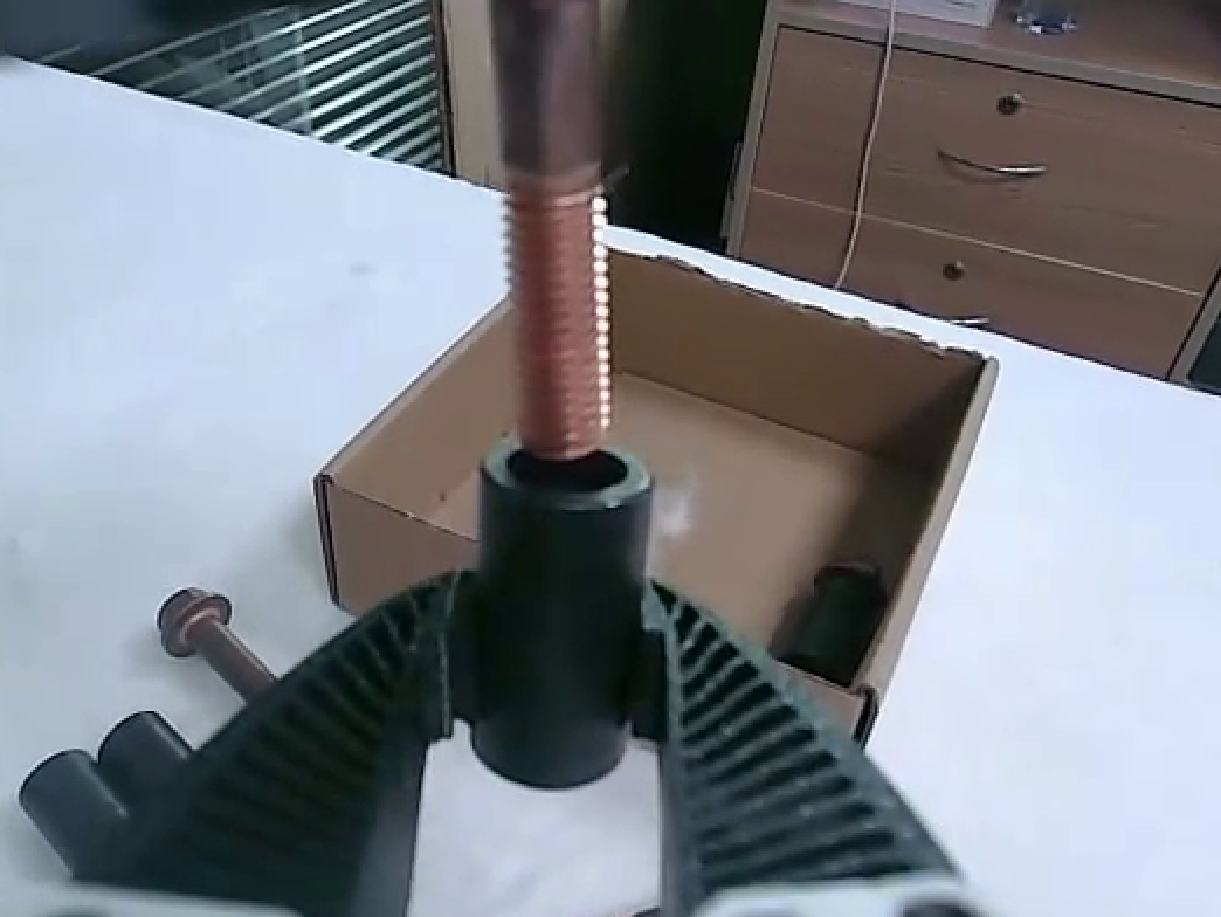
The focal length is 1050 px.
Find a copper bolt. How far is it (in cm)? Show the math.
Pixel: (195, 614)
Endpoints: (176, 592), (237, 692)
Apparent size = √((237 - 176)² + (692 - 592)²) = 117 px
True size ≈ 3.3 cm
Distance from the camera = focal length · true size / apparent size = 1050 · 3.3 / 117 = 29.6 cm
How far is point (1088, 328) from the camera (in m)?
1.081
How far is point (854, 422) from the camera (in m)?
0.370
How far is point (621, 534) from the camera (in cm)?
11.7
